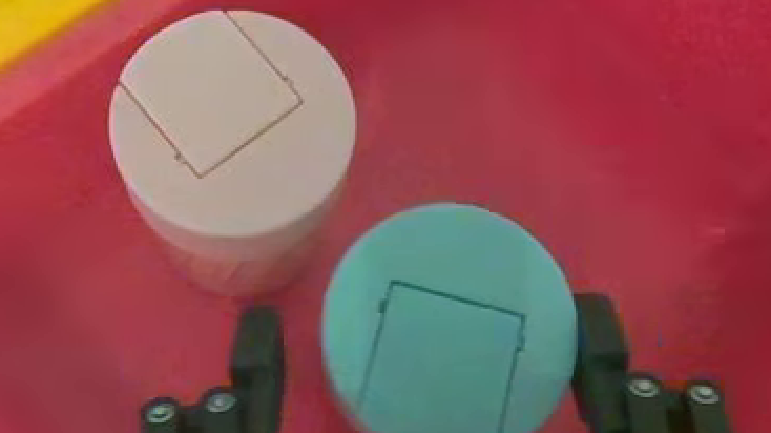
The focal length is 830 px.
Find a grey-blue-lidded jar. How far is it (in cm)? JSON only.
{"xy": [446, 305], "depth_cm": 16.6}
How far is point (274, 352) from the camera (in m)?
0.161
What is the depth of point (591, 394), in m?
0.155
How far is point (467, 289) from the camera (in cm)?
16.7
